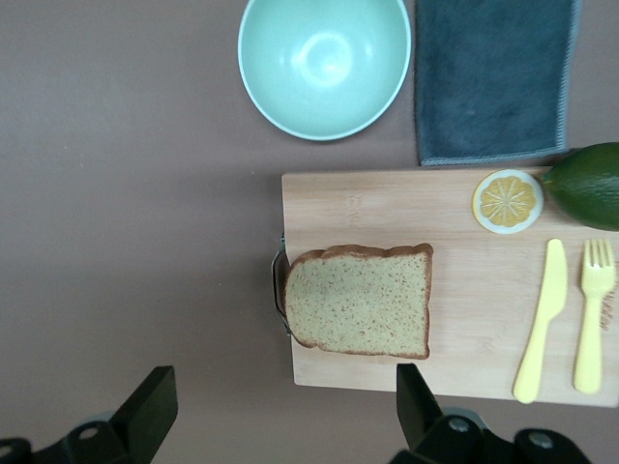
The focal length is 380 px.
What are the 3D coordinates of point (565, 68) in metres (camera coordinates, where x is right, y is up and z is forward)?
(0.210, 0.137, 0.306)

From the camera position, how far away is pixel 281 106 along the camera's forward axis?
324 mm

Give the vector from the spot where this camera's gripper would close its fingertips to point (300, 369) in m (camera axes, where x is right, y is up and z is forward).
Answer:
(-0.002, -0.093, 0.254)

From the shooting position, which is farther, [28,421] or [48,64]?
[28,421]

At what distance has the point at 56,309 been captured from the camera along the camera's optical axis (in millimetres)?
461

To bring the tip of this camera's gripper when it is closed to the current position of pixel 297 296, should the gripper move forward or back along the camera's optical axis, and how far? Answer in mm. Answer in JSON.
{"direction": "forward", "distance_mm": 210}

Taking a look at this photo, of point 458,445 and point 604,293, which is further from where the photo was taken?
point 604,293

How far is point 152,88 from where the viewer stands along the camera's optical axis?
0.367 meters

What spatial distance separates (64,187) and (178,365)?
0.803ft

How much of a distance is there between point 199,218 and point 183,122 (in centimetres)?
9.9

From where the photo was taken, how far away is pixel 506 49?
308 millimetres

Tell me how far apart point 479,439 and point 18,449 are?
0.119 meters

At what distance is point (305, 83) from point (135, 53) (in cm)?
17.2

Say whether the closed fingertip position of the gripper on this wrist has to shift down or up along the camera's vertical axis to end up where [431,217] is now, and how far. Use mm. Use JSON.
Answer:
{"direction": "up", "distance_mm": 74}

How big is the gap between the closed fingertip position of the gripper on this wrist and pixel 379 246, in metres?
0.221

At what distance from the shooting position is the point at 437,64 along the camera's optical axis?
318 millimetres

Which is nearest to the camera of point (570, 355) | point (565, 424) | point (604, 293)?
point (604, 293)

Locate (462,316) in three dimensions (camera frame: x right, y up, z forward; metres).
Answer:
(0.150, -0.083, 0.371)

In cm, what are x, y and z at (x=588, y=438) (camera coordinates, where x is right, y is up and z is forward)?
(28.9, -21.4, 38.8)

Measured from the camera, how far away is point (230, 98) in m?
0.358

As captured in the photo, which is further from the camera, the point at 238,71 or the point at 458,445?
the point at 238,71

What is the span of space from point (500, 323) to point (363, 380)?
15.4 centimetres

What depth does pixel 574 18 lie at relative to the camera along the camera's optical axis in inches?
11.64

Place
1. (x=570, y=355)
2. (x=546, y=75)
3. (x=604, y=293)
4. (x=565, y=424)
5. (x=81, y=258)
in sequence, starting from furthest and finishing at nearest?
(x=81, y=258), (x=565, y=424), (x=570, y=355), (x=604, y=293), (x=546, y=75)

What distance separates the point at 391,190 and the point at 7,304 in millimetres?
496

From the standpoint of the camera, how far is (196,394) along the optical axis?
0.462 metres

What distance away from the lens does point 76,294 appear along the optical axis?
450 mm
